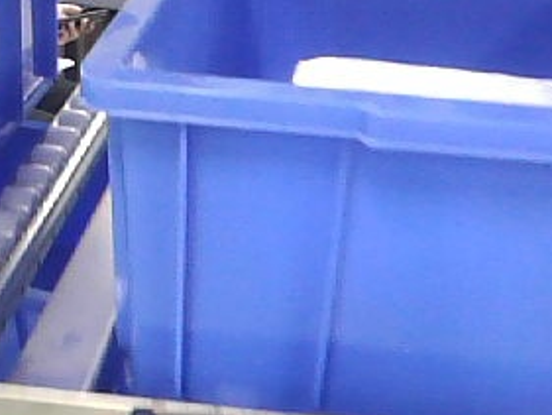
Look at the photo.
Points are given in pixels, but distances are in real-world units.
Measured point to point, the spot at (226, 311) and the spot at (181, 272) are 0.030 metres apart.
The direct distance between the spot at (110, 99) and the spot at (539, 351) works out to 0.219 metres.
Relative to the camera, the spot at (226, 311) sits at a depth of 0.440 metres.
